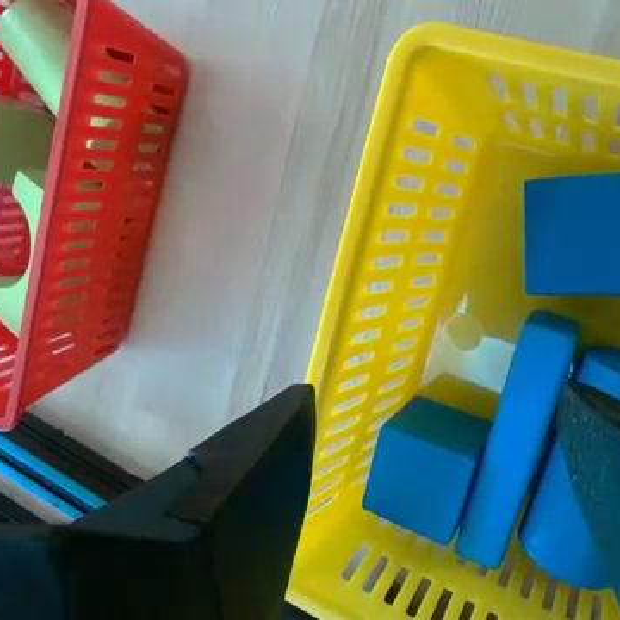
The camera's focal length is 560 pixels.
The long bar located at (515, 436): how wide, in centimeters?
1.5 cm
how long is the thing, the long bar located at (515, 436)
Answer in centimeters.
I'd put the long bar located at (515, 436) at 7.8 cm.
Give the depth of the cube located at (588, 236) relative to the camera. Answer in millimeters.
136 mm, roughly.
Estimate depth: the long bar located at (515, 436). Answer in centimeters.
I'd say 15.5 cm.
